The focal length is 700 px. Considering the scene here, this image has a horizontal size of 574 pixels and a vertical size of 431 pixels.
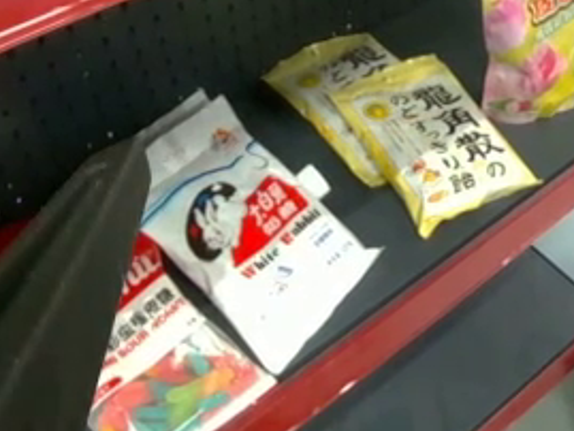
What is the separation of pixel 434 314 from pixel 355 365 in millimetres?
96

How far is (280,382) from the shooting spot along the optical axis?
21.85 inches

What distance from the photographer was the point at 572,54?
0.66m

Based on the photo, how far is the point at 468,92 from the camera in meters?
0.72

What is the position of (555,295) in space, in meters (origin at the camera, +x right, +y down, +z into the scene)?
(0.401, 0.121, 1.003)

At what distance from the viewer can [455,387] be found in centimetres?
93.9

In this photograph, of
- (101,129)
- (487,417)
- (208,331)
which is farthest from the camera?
(487,417)

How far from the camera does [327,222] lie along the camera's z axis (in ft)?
1.97

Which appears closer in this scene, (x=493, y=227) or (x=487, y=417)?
(x=493, y=227)

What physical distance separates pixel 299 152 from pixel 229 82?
0.12 m

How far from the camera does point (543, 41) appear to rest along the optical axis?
2.072 ft

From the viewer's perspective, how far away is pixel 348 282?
1.925ft

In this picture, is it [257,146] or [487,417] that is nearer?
[257,146]

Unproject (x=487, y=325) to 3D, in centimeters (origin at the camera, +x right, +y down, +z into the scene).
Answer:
(29.1, 16.0, 98.4)

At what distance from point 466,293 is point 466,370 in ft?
1.15

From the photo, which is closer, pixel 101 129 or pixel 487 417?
pixel 101 129

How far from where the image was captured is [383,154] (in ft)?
2.14

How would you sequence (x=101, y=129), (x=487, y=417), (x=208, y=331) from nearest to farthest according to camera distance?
(x=208, y=331)
(x=101, y=129)
(x=487, y=417)

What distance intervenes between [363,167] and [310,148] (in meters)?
0.06

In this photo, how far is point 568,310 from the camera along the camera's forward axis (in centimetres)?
98.7

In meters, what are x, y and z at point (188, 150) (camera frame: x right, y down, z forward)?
(-0.084, -0.057, 0.630)

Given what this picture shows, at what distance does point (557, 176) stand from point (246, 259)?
0.31m

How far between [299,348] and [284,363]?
1.7cm
